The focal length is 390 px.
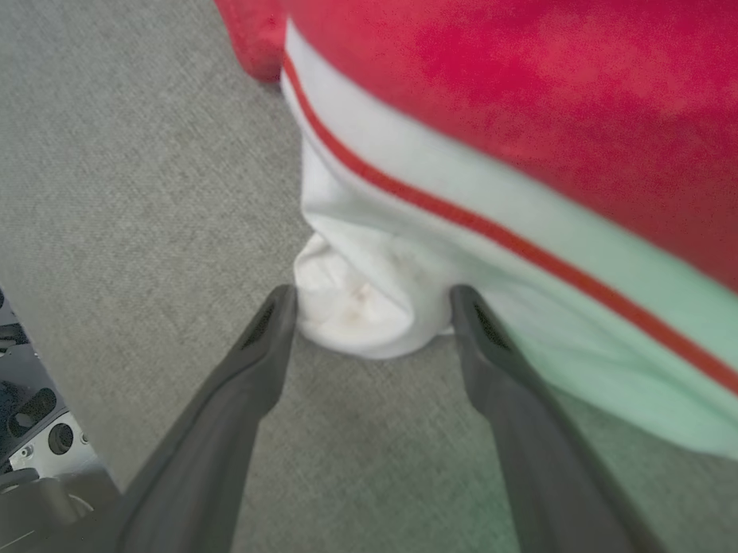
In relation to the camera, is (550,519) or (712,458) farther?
(712,458)

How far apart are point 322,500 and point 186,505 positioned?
0.055m

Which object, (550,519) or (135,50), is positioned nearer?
(550,519)

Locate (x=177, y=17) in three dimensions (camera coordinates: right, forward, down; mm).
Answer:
(-63, 123, -85)

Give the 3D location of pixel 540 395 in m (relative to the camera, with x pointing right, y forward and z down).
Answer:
(0.031, 0.071, 0.022)

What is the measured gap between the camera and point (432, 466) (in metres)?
0.100

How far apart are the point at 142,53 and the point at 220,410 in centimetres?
12.0

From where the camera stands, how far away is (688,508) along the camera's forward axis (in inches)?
3.54

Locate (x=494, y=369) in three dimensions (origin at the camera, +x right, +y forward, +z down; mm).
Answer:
(25, 77, 18)

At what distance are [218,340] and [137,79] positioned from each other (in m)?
0.088

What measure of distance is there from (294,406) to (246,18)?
11.0cm

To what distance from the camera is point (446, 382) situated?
0.332 feet

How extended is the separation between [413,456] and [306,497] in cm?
3.1

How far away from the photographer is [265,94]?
0.386 ft

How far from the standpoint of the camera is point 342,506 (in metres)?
0.102

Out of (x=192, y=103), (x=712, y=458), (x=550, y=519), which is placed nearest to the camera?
(x=550, y=519)

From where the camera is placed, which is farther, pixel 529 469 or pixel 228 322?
pixel 228 322

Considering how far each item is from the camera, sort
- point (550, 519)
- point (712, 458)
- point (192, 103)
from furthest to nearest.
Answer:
1. point (192, 103)
2. point (712, 458)
3. point (550, 519)

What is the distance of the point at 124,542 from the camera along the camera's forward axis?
5.3 centimetres

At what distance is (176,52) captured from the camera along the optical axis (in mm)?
121

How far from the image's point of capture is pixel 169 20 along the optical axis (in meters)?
0.123

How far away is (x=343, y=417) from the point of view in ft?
0.346
